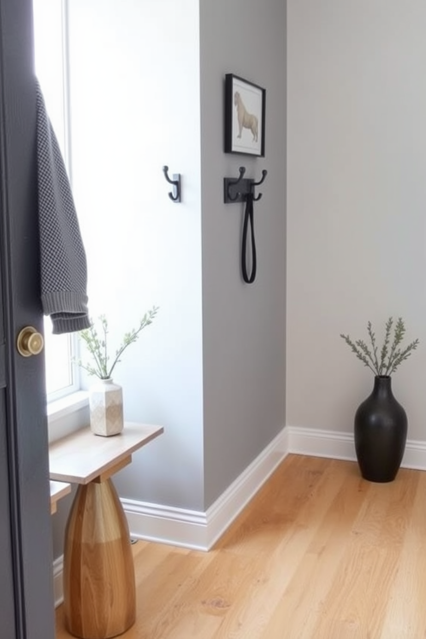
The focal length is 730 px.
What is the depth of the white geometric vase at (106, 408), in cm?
233.8
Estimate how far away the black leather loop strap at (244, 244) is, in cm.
285.0
